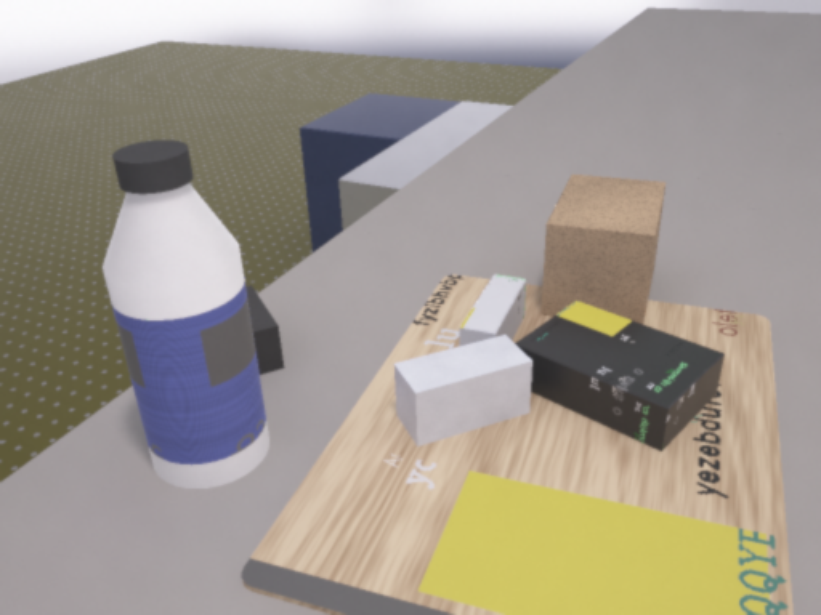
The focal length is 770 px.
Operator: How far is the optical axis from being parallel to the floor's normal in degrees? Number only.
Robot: 60
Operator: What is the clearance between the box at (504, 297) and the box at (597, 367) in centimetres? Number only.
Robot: 1.3
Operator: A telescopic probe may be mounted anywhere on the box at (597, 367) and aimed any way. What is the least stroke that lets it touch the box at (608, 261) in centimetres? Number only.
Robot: 2.2
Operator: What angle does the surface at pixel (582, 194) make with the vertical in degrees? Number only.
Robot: 90
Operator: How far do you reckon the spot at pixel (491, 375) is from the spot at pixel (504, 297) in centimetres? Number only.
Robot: 8.7
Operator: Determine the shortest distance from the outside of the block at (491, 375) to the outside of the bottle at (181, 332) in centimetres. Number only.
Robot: 6.7
